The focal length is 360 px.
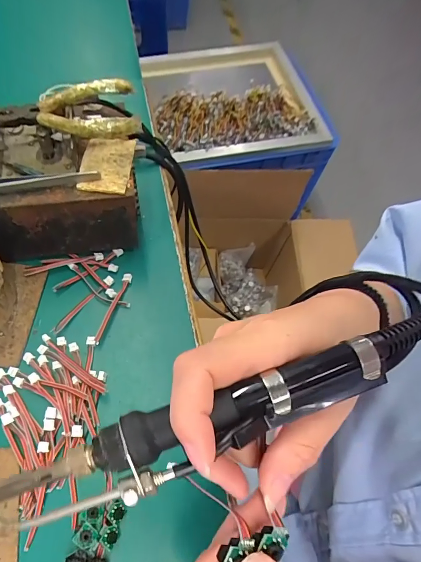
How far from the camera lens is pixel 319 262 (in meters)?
1.204

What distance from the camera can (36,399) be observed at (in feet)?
0.843

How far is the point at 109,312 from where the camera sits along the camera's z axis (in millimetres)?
311

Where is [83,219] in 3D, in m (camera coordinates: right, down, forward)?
(-0.109, -0.049, 0.308)

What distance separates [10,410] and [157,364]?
12.3cm

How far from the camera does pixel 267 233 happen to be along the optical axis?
3.972 ft

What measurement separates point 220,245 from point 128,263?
0.866m

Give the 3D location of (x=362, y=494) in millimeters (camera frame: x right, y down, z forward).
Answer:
(107, 154, 251)

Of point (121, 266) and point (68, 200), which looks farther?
point (121, 266)

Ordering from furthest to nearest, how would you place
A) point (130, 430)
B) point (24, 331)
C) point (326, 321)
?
1. point (24, 331)
2. point (326, 321)
3. point (130, 430)

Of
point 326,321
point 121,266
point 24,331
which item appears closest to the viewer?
point 326,321

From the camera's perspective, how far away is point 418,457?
218 mm

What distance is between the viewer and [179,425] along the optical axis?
0.124 m

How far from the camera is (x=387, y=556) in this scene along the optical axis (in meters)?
0.209

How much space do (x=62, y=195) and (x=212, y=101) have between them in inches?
36.17

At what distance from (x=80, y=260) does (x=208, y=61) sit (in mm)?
1032

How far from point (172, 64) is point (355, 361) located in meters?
1.226

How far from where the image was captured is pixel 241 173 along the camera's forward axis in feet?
3.292

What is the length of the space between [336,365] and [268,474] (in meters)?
0.052

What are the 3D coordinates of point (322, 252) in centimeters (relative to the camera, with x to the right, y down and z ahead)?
(32.2, -6.6, 119.8)

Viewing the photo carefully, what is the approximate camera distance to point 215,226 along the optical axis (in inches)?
44.97

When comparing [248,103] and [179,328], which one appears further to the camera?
[248,103]

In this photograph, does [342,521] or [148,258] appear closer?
[342,521]
